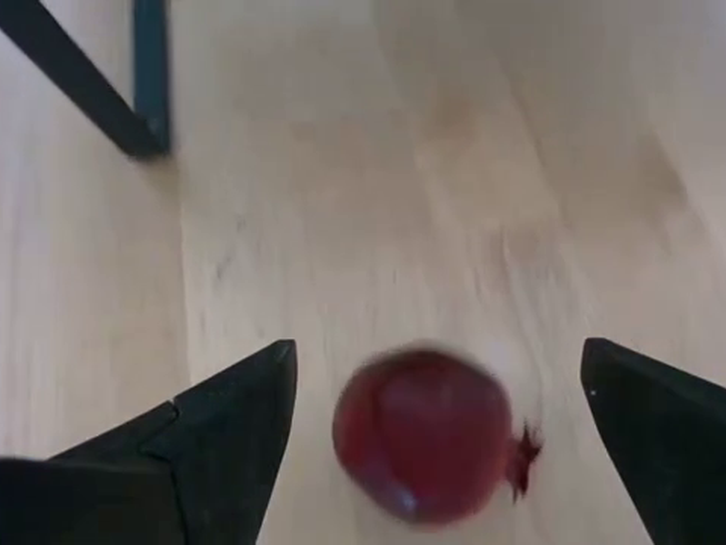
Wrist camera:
- the dark-red round fruit seen at (424, 436) est. width (centimetres): 4.5
- distance camera to the dark-red round fruit seen at (424, 436) (centimetres): 11.6
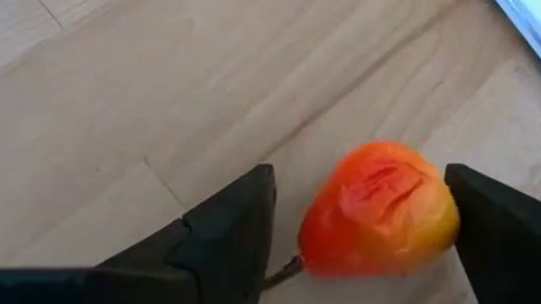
- the small orange-red fruit seen at (379, 208) est. width (centimetres): 3.2
- distance camera to the small orange-red fruit seen at (379, 208) (centimetres): 8.4
